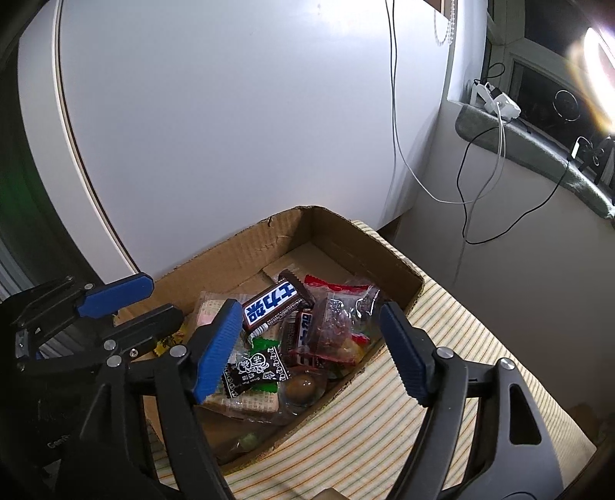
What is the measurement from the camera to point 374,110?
303 mm

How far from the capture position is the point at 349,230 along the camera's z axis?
25.9 centimetres

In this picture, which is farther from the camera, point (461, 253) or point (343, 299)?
point (461, 253)

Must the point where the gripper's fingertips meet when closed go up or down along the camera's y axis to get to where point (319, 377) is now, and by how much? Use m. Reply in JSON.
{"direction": "down", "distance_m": 0.074}

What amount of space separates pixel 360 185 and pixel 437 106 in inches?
11.16

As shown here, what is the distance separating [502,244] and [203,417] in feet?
2.043

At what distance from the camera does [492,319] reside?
0.484m

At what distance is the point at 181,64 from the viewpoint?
0.419 feet

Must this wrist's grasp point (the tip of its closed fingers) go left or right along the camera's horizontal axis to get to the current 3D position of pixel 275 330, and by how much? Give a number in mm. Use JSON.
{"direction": "left", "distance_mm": 30}

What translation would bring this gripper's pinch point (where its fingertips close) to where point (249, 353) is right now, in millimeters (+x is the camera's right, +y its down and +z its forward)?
(-47, 48, 35)

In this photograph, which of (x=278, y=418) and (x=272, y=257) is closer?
(x=278, y=418)

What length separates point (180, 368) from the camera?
63mm

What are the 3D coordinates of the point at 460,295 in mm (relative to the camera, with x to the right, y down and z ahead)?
(427, 146, 563)

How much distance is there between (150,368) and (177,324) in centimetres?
5.2

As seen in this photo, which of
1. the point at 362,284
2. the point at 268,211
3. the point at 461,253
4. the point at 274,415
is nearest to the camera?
the point at 274,415

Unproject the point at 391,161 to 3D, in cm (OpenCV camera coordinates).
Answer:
(15.6, -15.5, 41.2)

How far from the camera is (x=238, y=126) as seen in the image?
7.92 inches

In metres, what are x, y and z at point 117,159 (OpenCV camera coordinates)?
(-0.158, -0.069, 0.138)

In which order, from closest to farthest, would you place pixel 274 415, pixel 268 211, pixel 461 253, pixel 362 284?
1. pixel 274 415
2. pixel 362 284
3. pixel 268 211
4. pixel 461 253

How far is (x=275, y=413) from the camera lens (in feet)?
0.471

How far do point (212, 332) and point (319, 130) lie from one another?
259 mm

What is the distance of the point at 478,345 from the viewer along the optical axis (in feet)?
0.668

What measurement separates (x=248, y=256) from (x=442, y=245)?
525 mm

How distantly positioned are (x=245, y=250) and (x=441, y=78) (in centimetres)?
50.7

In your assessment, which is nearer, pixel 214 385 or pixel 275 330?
pixel 214 385

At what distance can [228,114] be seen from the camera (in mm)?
187

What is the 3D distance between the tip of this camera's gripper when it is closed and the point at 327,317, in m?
0.051
